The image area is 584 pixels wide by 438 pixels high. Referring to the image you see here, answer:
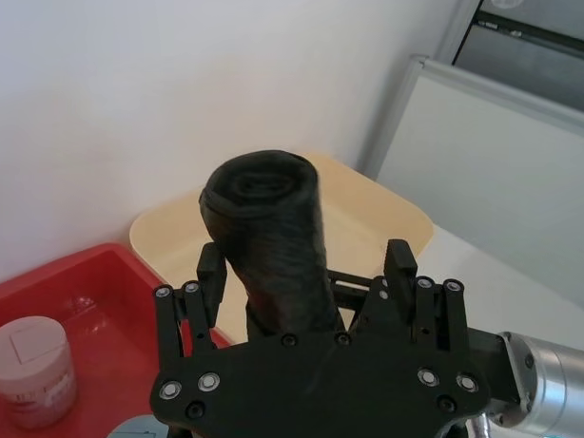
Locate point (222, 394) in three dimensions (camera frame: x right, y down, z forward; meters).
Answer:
(-0.021, 0.052, 0.110)

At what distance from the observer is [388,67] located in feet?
2.238

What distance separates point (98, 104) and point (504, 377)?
1.127 ft

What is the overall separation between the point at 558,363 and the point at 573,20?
2.547ft

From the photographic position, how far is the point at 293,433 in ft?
0.327

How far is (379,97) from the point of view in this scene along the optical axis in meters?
0.730

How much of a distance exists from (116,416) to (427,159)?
0.666 metres

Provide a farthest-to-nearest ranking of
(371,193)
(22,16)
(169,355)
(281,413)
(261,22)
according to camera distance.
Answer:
1. (371,193)
2. (261,22)
3. (22,16)
4. (169,355)
5. (281,413)

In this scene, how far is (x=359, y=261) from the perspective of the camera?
1.791ft

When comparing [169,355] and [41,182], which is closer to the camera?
[169,355]

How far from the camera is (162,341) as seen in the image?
0.463 ft

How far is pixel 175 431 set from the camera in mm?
106

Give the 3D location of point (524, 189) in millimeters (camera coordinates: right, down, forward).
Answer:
(423, -54, 672)

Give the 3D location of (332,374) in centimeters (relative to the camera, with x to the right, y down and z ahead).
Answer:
(1.2, 4.7, 11.3)

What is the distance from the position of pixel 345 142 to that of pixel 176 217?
1.307ft

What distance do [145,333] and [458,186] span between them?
624 mm

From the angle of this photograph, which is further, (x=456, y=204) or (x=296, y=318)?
(x=456, y=204)

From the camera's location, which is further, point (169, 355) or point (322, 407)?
point (169, 355)

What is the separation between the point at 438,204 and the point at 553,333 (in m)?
0.328

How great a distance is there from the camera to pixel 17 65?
0.243m

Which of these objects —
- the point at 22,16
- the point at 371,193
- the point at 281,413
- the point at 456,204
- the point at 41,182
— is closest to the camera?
the point at 281,413

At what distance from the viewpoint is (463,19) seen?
773 mm

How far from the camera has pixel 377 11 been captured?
0.543 m
